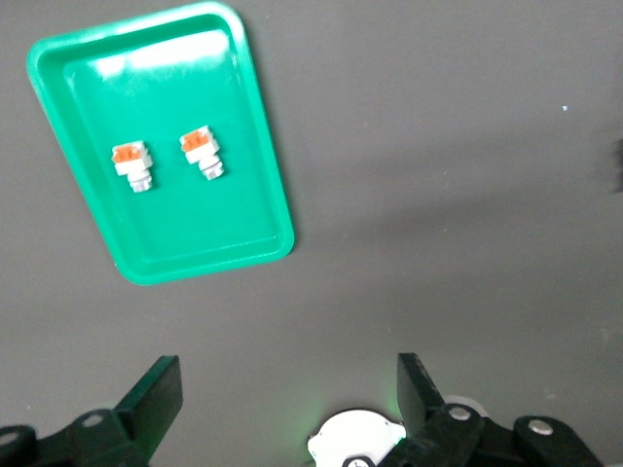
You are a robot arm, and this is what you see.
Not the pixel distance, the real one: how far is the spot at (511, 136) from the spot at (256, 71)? 0.35m
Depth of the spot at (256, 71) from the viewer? 0.47m
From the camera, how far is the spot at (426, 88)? 0.48m
